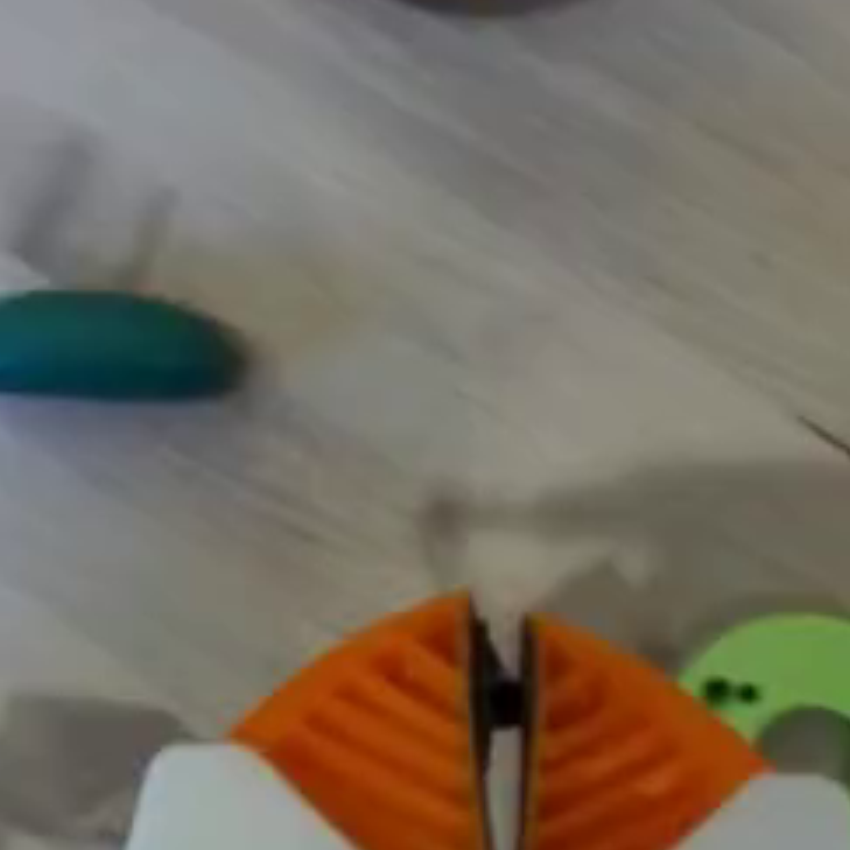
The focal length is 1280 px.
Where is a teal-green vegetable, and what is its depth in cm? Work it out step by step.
Position in the image: (85, 344)
Edges: (90, 396), (97, 291)
Size in pixels = √((97 − 90)² + (396 − 291)²) = 105 px
Physical size ≈ 3.1 cm
Depth = focal length × physical size ÷ size in pixels = 1280 × 3.1 ÷ 105 = 37.8 cm
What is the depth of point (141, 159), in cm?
40.1
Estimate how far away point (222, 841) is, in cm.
14.5
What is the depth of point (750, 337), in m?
0.390
